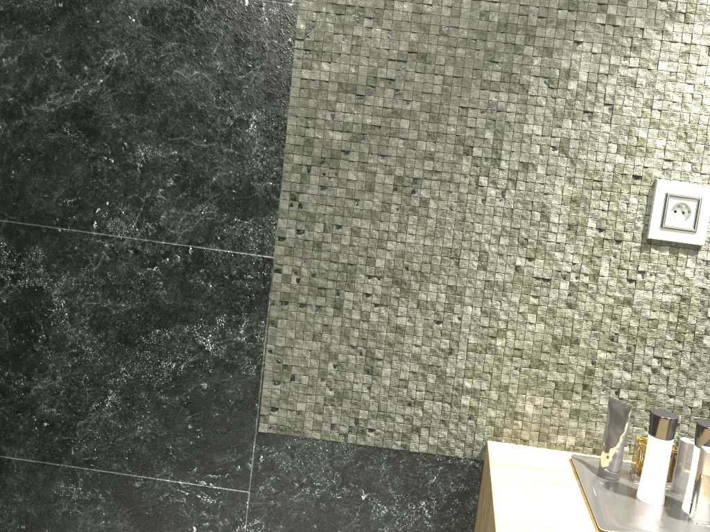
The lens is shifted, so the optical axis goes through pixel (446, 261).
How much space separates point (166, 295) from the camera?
137 centimetres

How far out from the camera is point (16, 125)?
4.41 feet

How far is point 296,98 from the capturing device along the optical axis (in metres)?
1.31

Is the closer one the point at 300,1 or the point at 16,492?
the point at 300,1

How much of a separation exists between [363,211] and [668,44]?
741mm

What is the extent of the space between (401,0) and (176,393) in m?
1.01

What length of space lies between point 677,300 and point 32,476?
153cm

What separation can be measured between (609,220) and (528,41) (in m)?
0.42

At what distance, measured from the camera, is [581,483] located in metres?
1.21

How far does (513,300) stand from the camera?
4.39ft

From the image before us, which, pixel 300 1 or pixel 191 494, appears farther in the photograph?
pixel 191 494

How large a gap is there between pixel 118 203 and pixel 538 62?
0.98 meters

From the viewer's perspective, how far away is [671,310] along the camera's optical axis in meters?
1.33

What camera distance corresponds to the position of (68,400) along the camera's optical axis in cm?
140

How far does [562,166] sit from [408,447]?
2.35ft

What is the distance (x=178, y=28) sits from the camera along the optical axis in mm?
1313

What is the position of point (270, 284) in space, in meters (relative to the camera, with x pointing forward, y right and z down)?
(1.36, -0.39, 0.05)

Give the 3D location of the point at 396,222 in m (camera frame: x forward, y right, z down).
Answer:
(1.33, -0.11, -0.09)

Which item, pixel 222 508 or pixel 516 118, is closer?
pixel 516 118

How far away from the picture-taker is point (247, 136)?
52.3 inches

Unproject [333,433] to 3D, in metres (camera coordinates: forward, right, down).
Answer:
(1.38, -0.26, 0.39)
